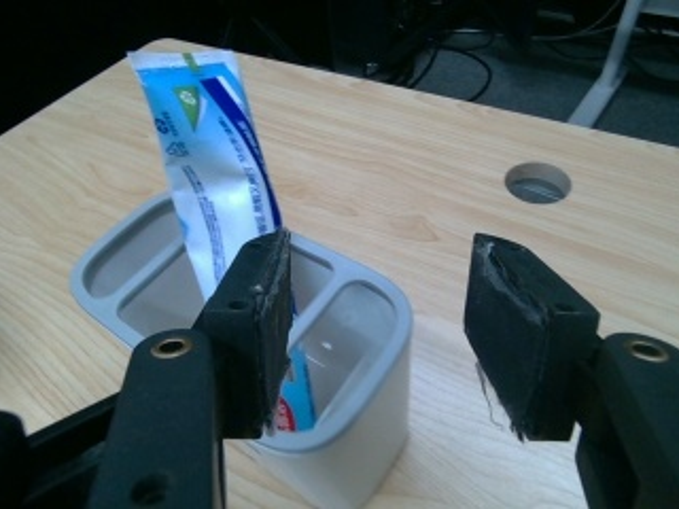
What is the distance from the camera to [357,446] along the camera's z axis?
6.65 inches

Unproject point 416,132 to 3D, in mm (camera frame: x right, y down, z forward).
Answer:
(71, -111, 420)

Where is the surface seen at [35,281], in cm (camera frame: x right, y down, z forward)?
(-24.1, 2.1, 36.4)

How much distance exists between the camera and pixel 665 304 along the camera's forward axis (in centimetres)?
28.0

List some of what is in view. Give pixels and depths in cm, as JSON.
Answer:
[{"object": "tube", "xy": [209, 181], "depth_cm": 18.3}]

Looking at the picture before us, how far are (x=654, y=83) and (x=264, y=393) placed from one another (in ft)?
5.951

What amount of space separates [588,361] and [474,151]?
34.5cm

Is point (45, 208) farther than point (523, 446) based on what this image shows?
Yes

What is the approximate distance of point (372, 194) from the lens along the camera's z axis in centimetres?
37.7

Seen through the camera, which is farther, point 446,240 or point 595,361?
point 446,240

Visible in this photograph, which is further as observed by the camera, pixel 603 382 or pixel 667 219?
pixel 667 219

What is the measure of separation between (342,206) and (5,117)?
0.857 metres

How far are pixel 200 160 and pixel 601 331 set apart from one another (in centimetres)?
24.6

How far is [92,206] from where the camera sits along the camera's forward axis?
0.412 metres

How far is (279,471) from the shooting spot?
193 millimetres

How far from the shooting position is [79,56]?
3.228ft

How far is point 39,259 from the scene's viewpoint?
0.378m

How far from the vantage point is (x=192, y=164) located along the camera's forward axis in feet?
0.585
